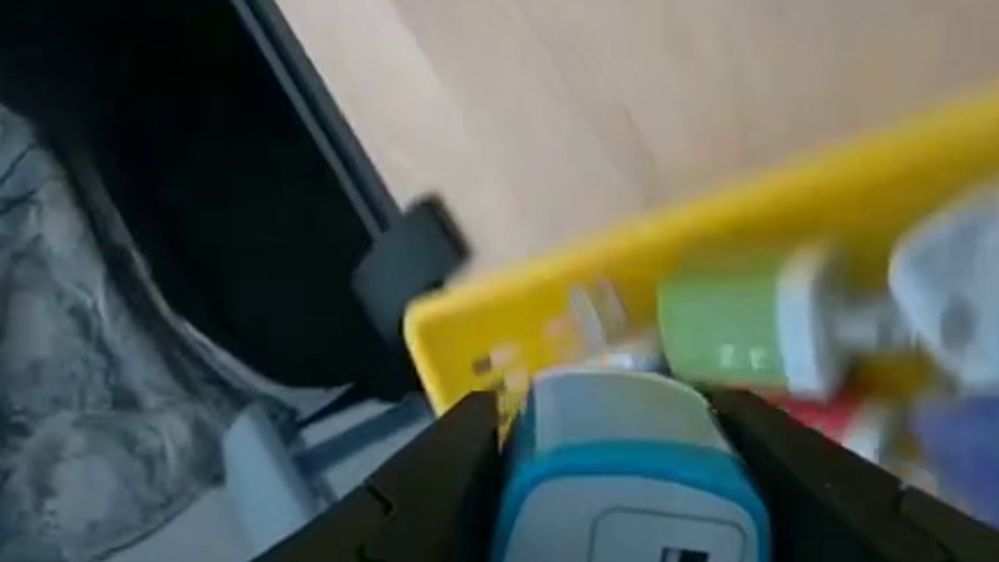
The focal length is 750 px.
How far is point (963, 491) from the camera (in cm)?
14.5
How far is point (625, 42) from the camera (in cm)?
19.8
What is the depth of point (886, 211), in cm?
16.0
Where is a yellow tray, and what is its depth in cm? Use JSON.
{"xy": [482, 348], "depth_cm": 18.7}
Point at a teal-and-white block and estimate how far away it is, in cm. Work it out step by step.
Location: (627, 544)
Endpoints: (493, 537), (768, 537)
Apparent span = 768 − 493 = 275 px
Physical span ≈ 2.8 cm
Distance = focal length × physical span ÷ apparent span = 750 × 2.8 ÷ 275 = 7.6 cm
